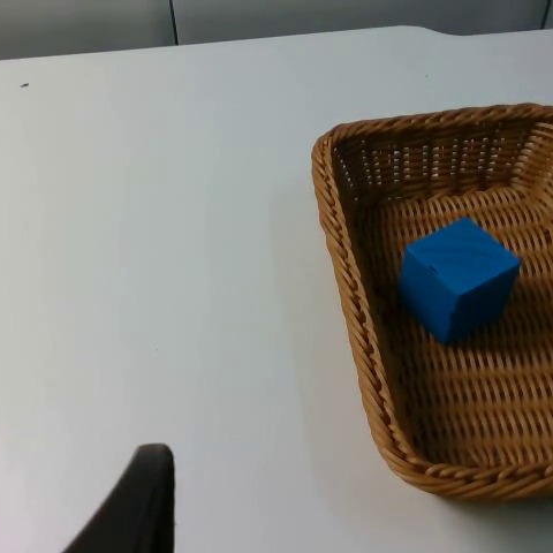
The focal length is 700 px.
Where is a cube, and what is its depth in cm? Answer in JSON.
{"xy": [457, 278], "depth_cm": 43.3}
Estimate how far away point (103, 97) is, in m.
0.729
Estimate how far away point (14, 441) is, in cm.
46.4
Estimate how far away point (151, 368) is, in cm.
49.1
